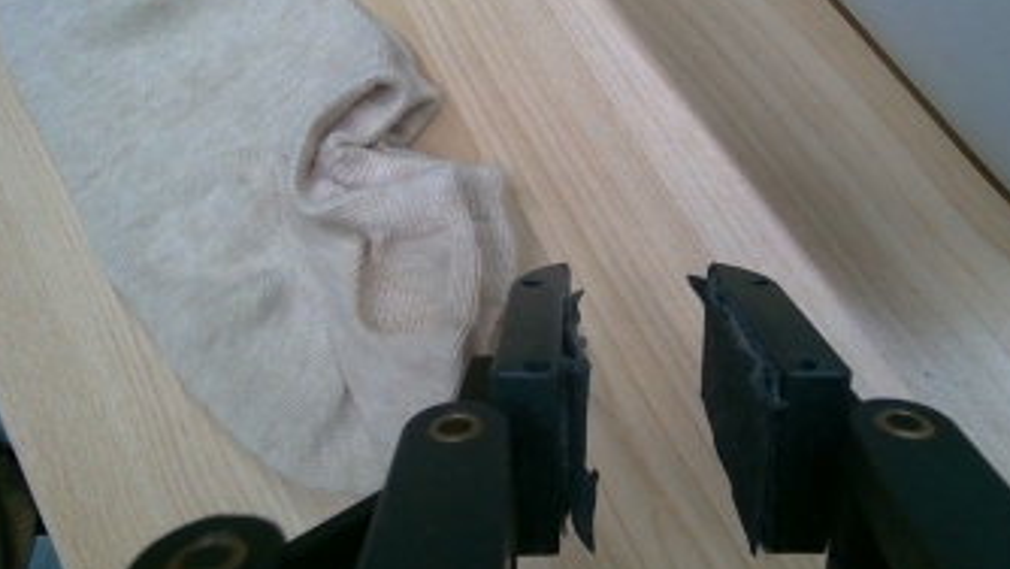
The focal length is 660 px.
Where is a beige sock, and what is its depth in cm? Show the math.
Position in the image: (303, 246)
Edge pixels: (100, 262), (397, 43)
Span in pixels = √((397 − 100)² + (262 − 43)²) = 369 px
True span ≈ 9.0 cm
Distance from the camera = focal length × true span / span in pixels = 660 × 9.0 / 369 = 16.1 cm
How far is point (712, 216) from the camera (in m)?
0.152
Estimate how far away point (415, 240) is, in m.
0.155
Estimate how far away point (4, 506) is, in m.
0.214
